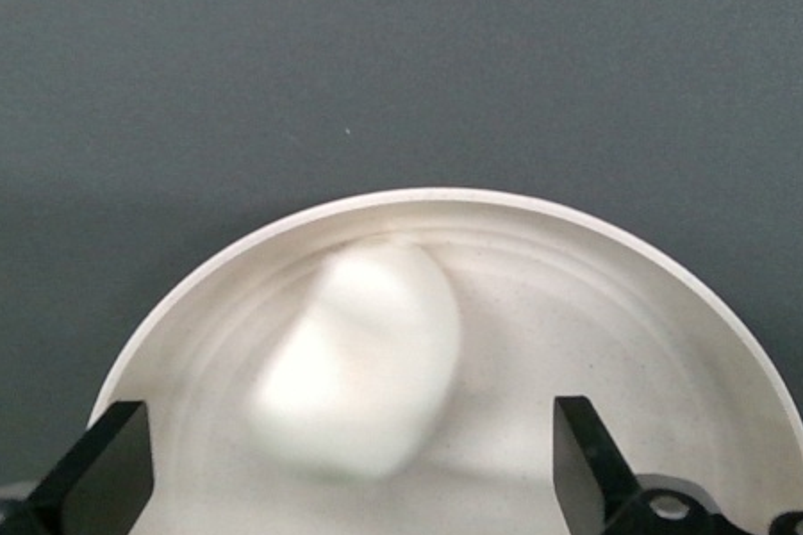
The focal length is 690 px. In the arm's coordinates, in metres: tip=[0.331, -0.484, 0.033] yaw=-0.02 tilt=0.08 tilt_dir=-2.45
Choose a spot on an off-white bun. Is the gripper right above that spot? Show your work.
Off-white bun: at (357, 362)
Where the gripper would land: (367, 392)
Gap right in the picture ~ -0.002 m
Gap up in the picture ~ 0.009 m
Picture right, in the arm's axes = (cos(yaw), sin(yaw)) = (cos(-0.02), sin(-0.02)) = (1.000, -0.020)
Picture up, in the arm's axes = (-sin(yaw), cos(yaw)) = (0.020, 1.000)
Move = gap right * picture right + gap up * picture up = -0.002 * (1.000, -0.020) + 0.009 * (0.020, 1.000) = (-0.002, 0.009) m
New position = tip + move = (0.331, -0.484) + (-0.002, 0.009) = (0.329, -0.475) m
Length of the move = sqrt((-0.002)**2 + 0.009**2) = 0.009 m
Lined up (within 0.02 m)? 0.009 < 0.02, so yes
